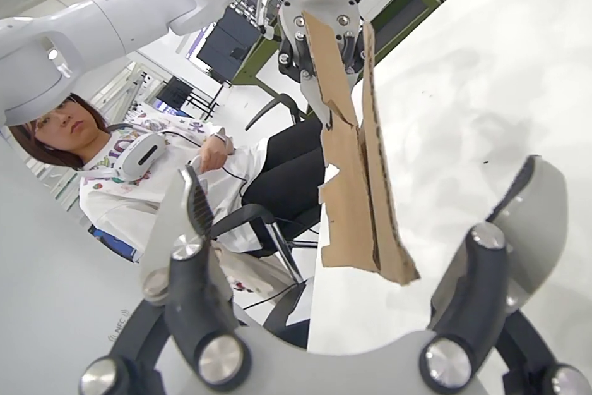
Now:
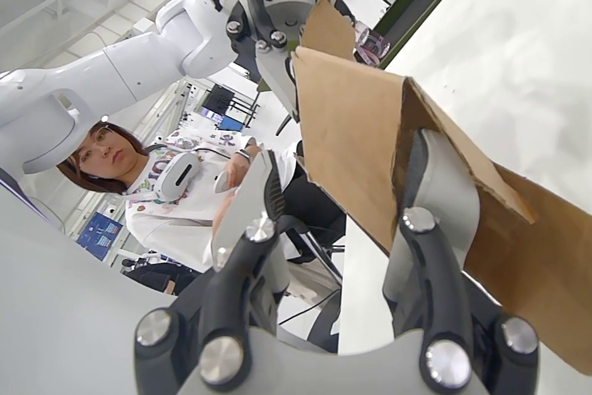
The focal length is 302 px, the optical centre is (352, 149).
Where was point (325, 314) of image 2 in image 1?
[280, 307]
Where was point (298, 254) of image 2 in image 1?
[260, 246]
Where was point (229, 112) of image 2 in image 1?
[184, 107]
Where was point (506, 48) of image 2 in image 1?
[479, 61]
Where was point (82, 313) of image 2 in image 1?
[58, 266]
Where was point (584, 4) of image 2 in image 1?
[541, 33]
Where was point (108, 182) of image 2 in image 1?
[63, 155]
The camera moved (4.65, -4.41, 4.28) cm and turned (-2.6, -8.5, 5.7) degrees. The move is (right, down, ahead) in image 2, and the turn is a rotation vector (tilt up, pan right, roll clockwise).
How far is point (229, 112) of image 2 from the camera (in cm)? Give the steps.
Same point in image 1: (184, 107)
Lens distortion: small
Corrected for the turn = (184, 107) rotated by (2.6, 8.5, -5.7) degrees = (234, 110)
Disparity in x = 234 - 229 = 5 px, too small to triangulate
Depth ≈ 479.6 cm
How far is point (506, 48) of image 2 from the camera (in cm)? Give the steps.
Same point in image 1: (479, 61)
Lens distortion: small
Corrected for the turn = (479, 61) rotated by (2.6, 8.5, -5.7) degrees = (527, 23)
Disparity in y = 23 - 48 = -25 px
Pixels from centre = 23 - 149 = -126 px
Depth = (focal length * move down - pixels from centre * move ahead) / disparity = (302 * (-4.41) - (-126) * 4.28) / (-25) = (-1331.82 - (-539.28)) / (-25) = -792.54 / (-25) = 31.7 cm
